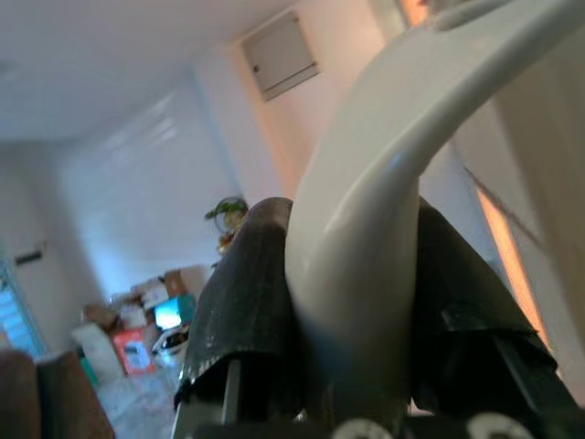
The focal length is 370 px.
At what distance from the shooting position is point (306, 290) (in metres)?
0.057

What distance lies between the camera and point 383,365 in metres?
0.060

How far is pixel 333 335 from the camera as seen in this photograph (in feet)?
0.188

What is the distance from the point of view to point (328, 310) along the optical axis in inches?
2.20

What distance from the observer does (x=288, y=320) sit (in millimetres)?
58

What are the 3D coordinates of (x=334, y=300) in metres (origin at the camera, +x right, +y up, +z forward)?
(0.006, -0.013, 0.055)

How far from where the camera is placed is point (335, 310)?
0.183 feet

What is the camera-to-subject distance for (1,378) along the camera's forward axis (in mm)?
824

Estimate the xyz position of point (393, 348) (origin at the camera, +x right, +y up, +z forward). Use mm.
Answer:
(16, -21, 59)

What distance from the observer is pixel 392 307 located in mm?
57

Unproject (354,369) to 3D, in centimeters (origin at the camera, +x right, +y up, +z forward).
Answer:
(0.9, -2.5, 5.9)

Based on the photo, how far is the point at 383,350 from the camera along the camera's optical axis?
0.193 ft
